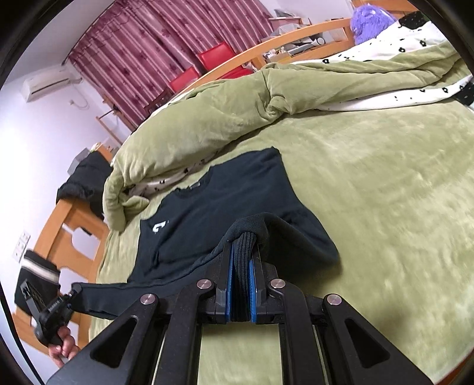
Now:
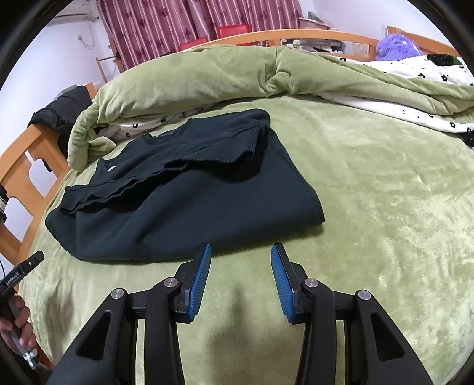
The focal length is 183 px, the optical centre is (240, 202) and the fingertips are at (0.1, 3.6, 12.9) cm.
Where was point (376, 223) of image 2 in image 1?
[381, 236]
